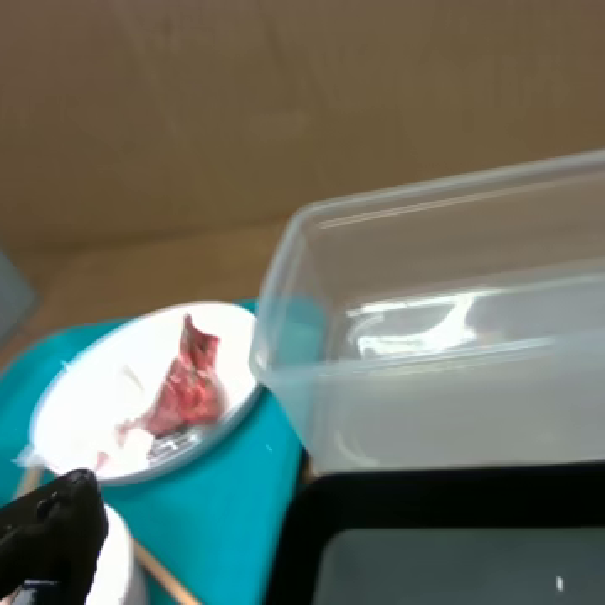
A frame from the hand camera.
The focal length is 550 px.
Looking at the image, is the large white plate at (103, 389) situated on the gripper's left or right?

From what I can see, left.

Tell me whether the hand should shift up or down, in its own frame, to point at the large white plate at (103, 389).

Move down.

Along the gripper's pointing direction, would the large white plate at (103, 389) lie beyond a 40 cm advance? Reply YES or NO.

NO.

